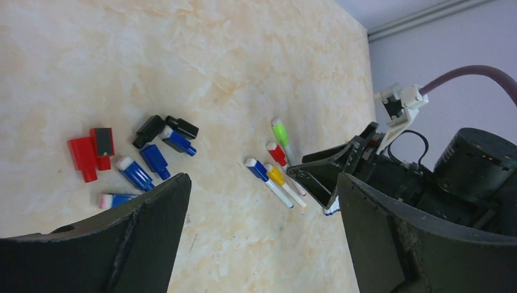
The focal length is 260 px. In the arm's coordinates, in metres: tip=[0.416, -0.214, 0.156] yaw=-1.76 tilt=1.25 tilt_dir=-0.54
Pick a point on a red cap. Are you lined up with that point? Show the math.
Red cap: pixel (80, 144)
Going straight down, the gripper lands at: (153, 190)
Error right in the image ≈ -0.066 m
Error up in the image ≈ 0.029 m
Image right, in the arm's axes = (cos(yaw), sin(yaw)) = (cos(-1.76), sin(-1.76)) = (-0.188, -0.982)
Image up, in the arm's axes = (-sin(yaw), cos(yaw)) = (0.982, -0.188)
Move = error right × image right + error up × image up = -0.066 × (-0.188, -0.982) + 0.029 × (0.982, -0.188) = (0.041, 0.059) m
Goal = tip + move = (0.416, -0.214) + (0.041, 0.059) = (0.457, -0.155) m
Length of the move = √(0.041² + 0.059²) = 0.072 m
Lined up (within 0.02 m)? 0.072 ≥ 0.02, so no
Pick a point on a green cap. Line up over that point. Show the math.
Green cap: pixel (277, 125)
Going straight down, the gripper lands at: (153, 190)
Error right in the image ≈ 0.167 m
Error up in the image ≈ 0.100 m
Image right, in the arm's axes = (cos(yaw), sin(yaw)) = (cos(-1.76), sin(-1.76)) = (-0.188, -0.982)
Image up, in the arm's axes = (-sin(yaw), cos(yaw)) = (0.982, -0.188)
Move = error right × image right + error up × image up = 0.167 × (-0.188, -0.982) + 0.100 × (0.982, -0.188) = (0.067, -0.183) m
Goal = tip + move = (0.416, -0.214) + (0.067, -0.183) = (0.483, -0.397) m
Length of the move = √(0.067² + (-0.183)²) = 0.195 m
Lined up before the move (within 0.02 m)? 0.195 ≥ 0.02, so no
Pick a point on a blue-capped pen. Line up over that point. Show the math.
Blue-capped pen: pixel (253, 165)
Going straight down, the gripper lands at: (153, 190)
Error right in the image ≈ 0.119 m
Error up in the image ≈ 0.037 m
Image right, in the arm's axes = (cos(yaw), sin(yaw)) = (cos(-1.76), sin(-1.76)) = (-0.188, -0.982)
Image up, in the arm's axes = (-sin(yaw), cos(yaw)) = (0.982, -0.188)
Move = error right × image right + error up × image up = 0.119 × (-0.188, -0.982) + 0.037 × (0.982, -0.188) = (0.014, -0.124) m
Goal = tip + move = (0.416, -0.214) + (0.014, -0.124) = (0.430, -0.338) m
Length of the move = √(0.014² + (-0.124)²) = 0.125 m
Lined up before the move (within 0.02 m)? 0.125 ≥ 0.02, so no
